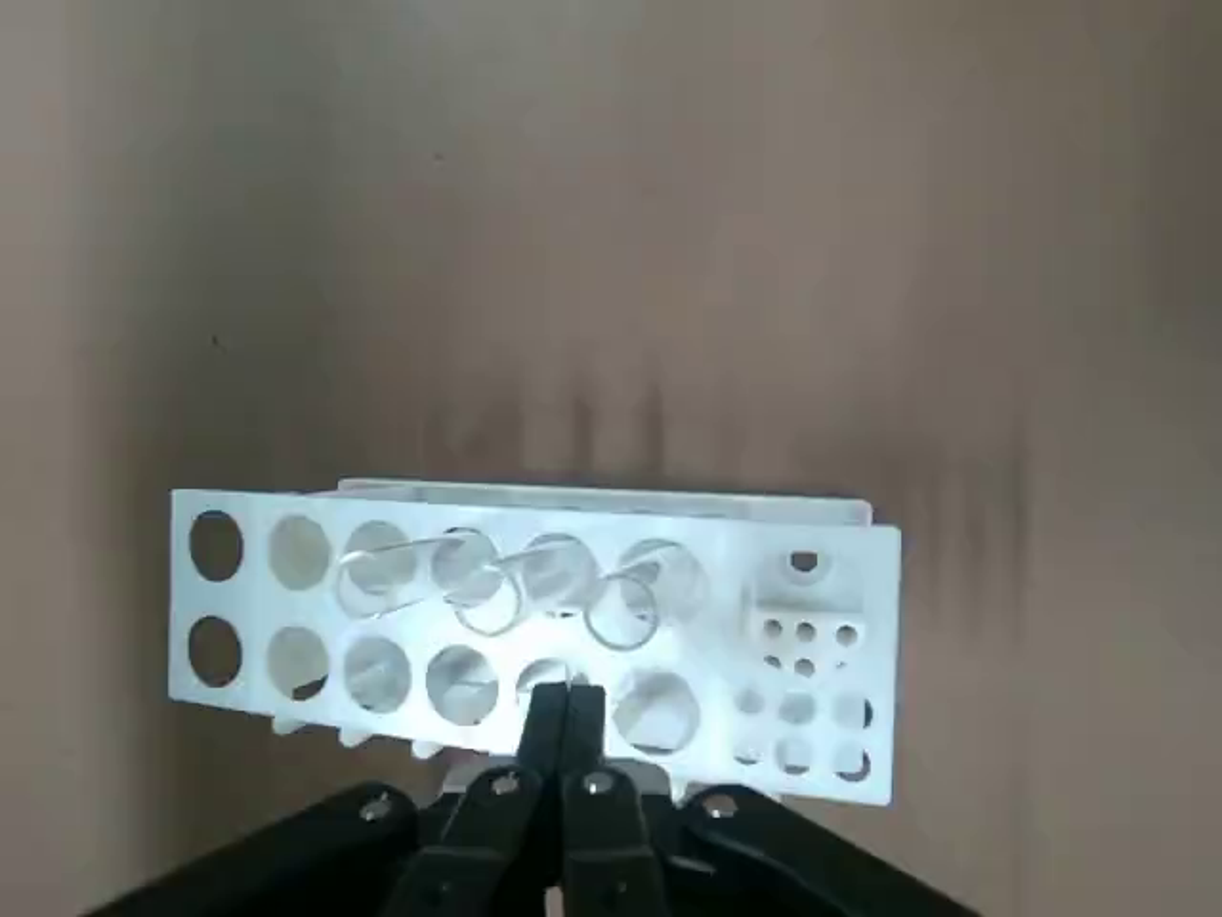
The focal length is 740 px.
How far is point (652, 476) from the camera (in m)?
0.291
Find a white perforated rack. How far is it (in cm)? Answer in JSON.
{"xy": [757, 682], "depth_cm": 18.8}
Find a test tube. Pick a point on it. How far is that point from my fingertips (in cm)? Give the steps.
Where the fingertips would meet: at (572, 721), depth ≈ 15.6 cm
Test tube: at (655, 583), depth ≈ 19.4 cm
Forward = object depth − fingertip depth = 19.4 − 15.6 = 3.8 cm
Right of the fingertips ≈ 2.0 cm
Down from the fingertips ≈ -2.3 cm
Distance = √(forward² + right² + down²) = √(3.8² + 2.0² + (-2.3)²) = 4.9 cm
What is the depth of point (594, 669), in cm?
19.8
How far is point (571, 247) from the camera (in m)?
0.300
